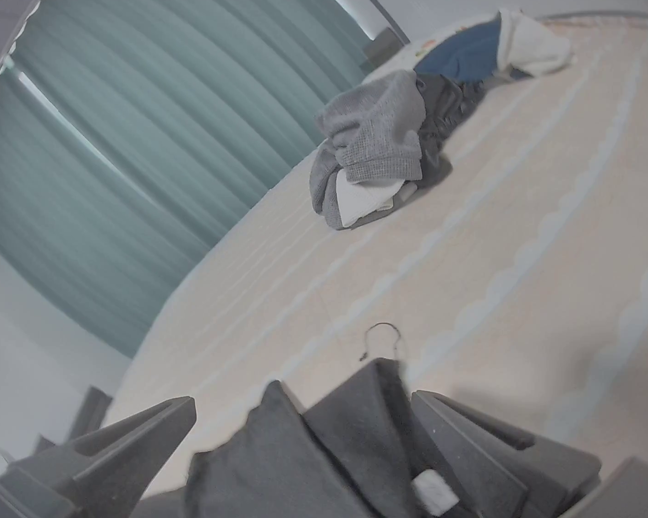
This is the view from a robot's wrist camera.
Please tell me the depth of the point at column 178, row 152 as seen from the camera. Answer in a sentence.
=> That's 129 centimetres.
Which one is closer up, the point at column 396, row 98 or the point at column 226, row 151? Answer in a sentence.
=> The closer one is the point at column 396, row 98.
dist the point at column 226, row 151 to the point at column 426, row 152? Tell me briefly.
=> Somewhere around 146 centimetres.
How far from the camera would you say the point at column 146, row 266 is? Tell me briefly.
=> Roughly 161 centimetres from the viewpoint.
